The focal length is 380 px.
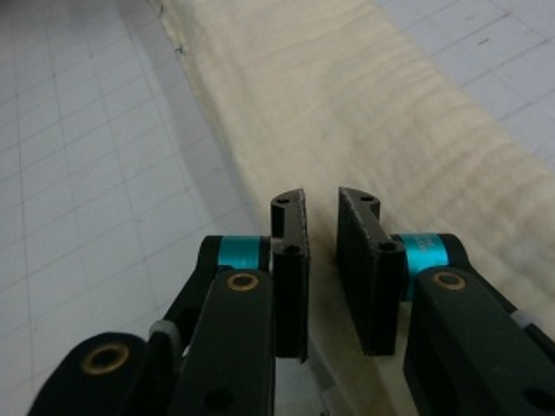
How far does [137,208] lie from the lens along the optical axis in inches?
5.80

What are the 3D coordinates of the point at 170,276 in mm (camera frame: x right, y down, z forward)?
(-36, 23, 129)

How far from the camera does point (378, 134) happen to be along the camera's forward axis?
13.5cm

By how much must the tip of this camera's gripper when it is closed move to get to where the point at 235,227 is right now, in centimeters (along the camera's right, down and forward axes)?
(-2.5, -0.2, 1.9)

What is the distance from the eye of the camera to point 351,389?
85 millimetres

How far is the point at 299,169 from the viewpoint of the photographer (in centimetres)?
13.6

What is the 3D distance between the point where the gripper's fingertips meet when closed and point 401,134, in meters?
0.053

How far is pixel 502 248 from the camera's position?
0.351ft

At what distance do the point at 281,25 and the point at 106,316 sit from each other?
14.3cm

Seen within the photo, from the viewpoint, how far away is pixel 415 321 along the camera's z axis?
0.227 ft

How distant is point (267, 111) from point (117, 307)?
0.092 meters

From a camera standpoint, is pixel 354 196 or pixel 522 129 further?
pixel 522 129

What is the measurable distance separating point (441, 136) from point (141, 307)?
0.386ft

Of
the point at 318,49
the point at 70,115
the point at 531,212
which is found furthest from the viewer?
the point at 70,115

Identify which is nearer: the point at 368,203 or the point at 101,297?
the point at 368,203

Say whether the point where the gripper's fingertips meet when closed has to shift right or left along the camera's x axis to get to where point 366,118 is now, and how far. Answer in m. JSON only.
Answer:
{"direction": "right", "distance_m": 0.023}

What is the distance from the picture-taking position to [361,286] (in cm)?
8.2

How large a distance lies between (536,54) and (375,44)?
2.30 inches

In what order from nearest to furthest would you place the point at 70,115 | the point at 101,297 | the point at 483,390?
the point at 483,390, the point at 101,297, the point at 70,115

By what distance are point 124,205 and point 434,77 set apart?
0.130 metres

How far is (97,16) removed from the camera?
0.226 m

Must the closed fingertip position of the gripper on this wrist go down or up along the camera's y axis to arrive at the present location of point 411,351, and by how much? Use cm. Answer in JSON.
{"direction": "down", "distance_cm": 1.9}

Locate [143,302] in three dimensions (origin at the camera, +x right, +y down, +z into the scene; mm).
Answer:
(-45, 32, 127)

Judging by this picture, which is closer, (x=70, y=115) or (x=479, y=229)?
(x=479, y=229)

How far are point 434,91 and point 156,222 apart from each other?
0.114 m

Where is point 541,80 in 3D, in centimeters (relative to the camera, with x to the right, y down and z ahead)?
(9.1, -4.4, 12.8)

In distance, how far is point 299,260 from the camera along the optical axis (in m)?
0.072
